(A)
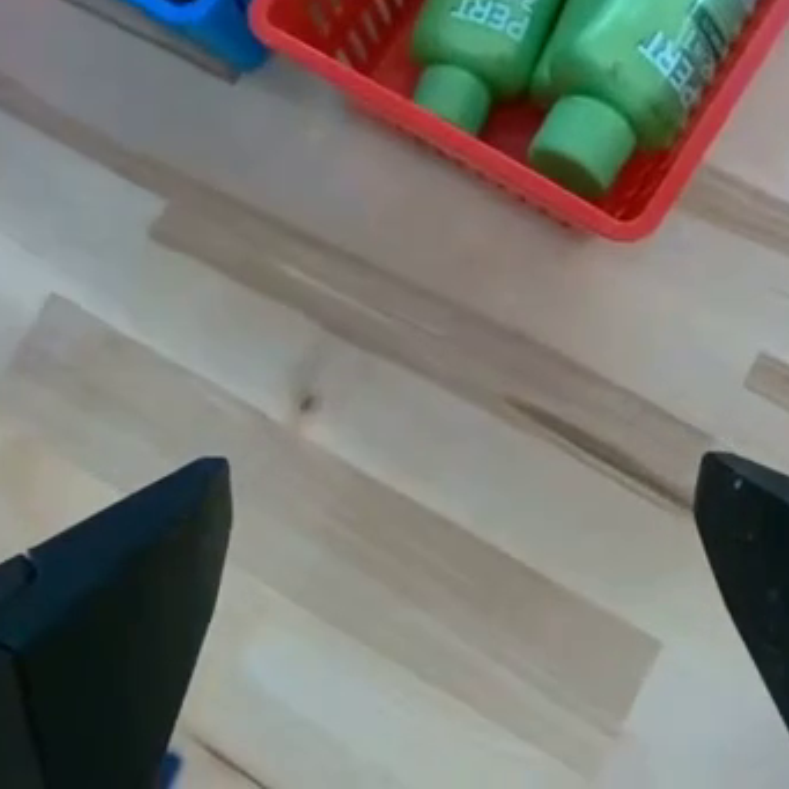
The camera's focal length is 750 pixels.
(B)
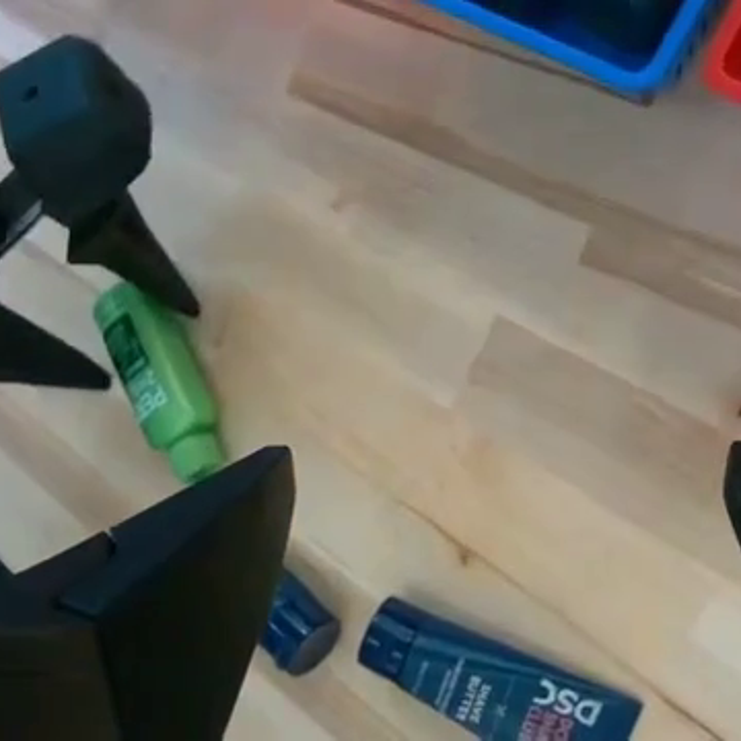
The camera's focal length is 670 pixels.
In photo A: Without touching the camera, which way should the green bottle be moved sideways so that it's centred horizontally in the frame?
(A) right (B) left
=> B
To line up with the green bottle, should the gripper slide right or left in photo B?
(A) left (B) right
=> A
